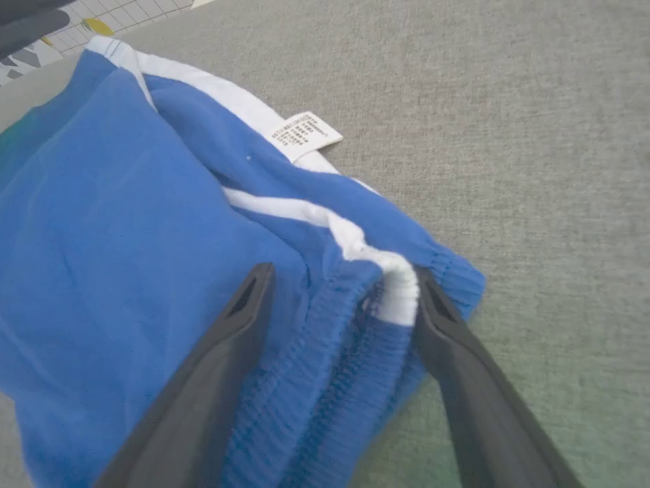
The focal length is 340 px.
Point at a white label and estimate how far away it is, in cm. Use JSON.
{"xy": [305, 132], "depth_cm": 14.6}
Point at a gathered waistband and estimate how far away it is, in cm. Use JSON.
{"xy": [328, 352], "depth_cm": 8.7}
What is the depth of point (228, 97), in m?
0.165
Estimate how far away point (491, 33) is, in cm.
13.7
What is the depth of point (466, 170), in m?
0.116
